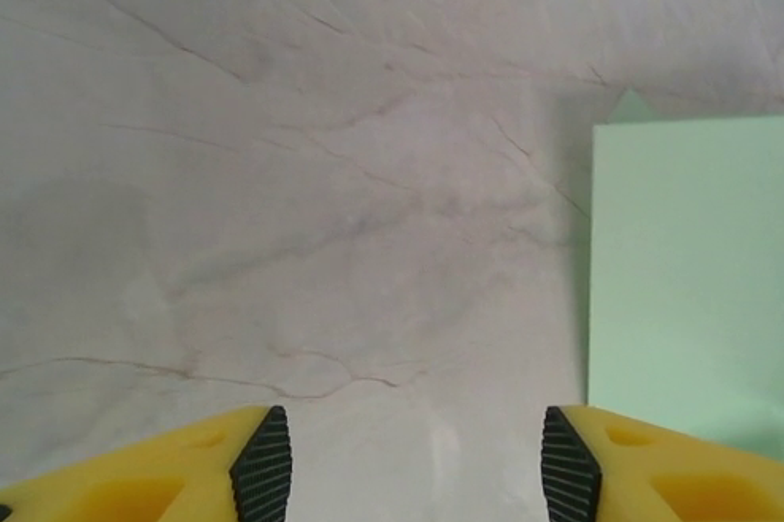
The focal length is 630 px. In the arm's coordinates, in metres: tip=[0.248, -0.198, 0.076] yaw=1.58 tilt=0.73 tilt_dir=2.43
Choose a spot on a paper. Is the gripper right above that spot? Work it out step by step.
Paper: pixel (710, 375)
Going straight down, the gripper lands at: (278, 370)
Error right in the picture ≈ 0.141 m
Error up in the picture ≈ -0.014 m
Picture right, in the arm's axes = (cos(yaw), sin(yaw)) = (cos(1.58), sin(1.58)) = (-0.009, 1.000)
Picture up, in the arm's axes = (-sin(yaw), cos(yaw)) = (-1.000, -0.009)
Move = error right * picture right + error up * picture up = 0.141 * (-0.009, 1.000) + (-0.014) * (-1.000, -0.009) = (0.013, 0.141) m
Goal = tip + move = (0.248, -0.198) + (0.013, 0.141) = (0.261, -0.057) m
Distance to move = sqrt(0.013^2 + 0.141^2) = 0.142 m
Lined up (within 0.02 m)? 0.142 >= 0.02, so no
